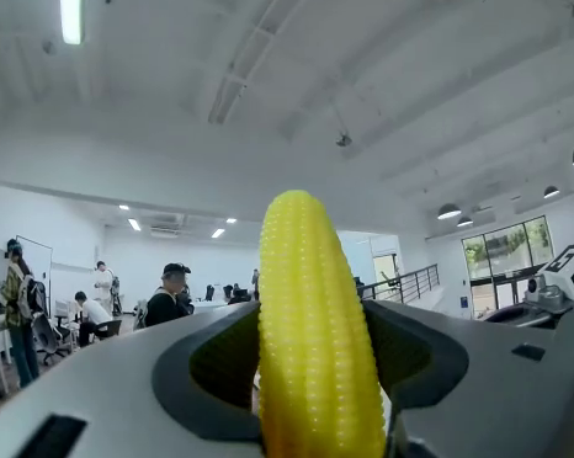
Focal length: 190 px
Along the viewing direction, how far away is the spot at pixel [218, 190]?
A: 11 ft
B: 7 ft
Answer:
B
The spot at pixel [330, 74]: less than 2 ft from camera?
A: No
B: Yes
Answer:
A
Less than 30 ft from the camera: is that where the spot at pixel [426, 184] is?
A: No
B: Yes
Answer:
B
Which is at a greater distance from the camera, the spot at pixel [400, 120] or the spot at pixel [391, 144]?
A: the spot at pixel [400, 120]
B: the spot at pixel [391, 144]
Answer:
B
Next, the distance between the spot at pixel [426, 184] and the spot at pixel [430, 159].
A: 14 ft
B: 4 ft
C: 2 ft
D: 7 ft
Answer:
B
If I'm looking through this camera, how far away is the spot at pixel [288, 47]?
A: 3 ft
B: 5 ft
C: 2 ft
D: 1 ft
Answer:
B
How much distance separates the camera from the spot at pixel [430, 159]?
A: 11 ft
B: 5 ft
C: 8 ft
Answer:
A
